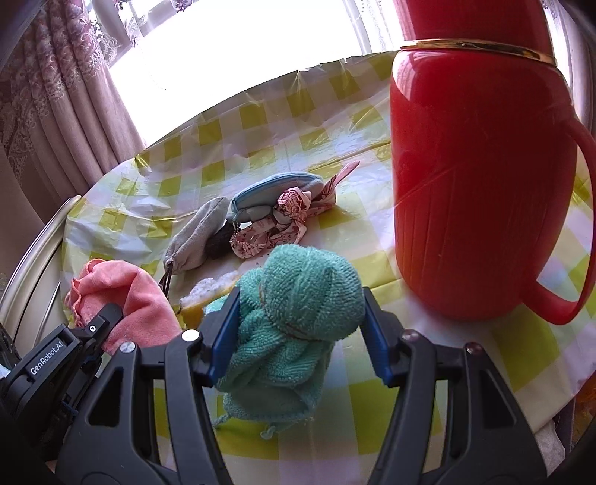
Q: How far away from the viewer does the red jug located at (477, 179) sit? Report lengths in mm.
A: 70 mm
Q: Quick check: how far is the spot at (190, 62) from the red jug located at (477, 179)? Report lengths in mm.
A: 659 mm
Q: For this image, determine the depth of the spot at (436, 168). Report lengths in mm.
A: 85 mm
